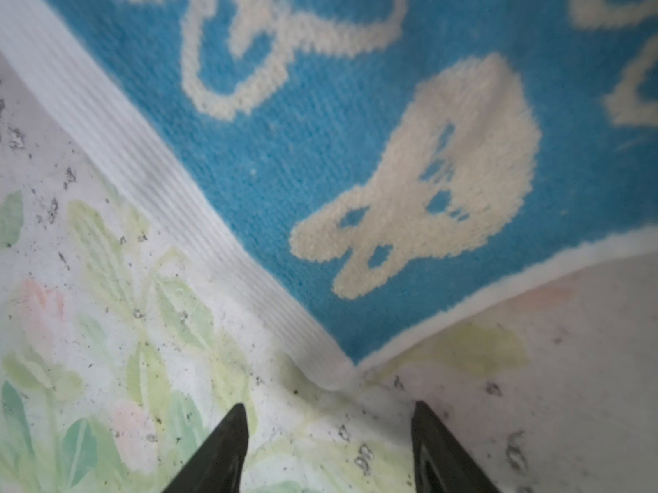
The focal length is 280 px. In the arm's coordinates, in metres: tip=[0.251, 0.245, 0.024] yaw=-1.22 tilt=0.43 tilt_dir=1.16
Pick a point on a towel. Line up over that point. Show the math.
Towel: pixel (385, 161)
Spot straight below the gripper: (337, 394)
Gap right in the image ≈ 0.017 m
Gap up in the image ≈ 0.078 m
Image right, in the arm's axes = (cos(yaw), sin(yaw)) = (cos(-1.22), sin(-1.22)) = (0.344, -0.939)
Image up, in the arm's axes = (-sin(yaw), cos(yaw)) = (0.939, 0.344)
Move = gap right · image right + gap up · image up = 0.017 · (0.344, -0.939) + 0.078 · (0.939, 0.344) = (0.079, 0.011) m
New position = tip + move = (0.251, 0.245) + (0.079, 0.011) = (0.330, 0.256) m
Distance to move = √(0.079² + 0.011²) = 0.080 m
Lined up before the move (within 0.02 m)? 0.080 ≥ 0.02, so no
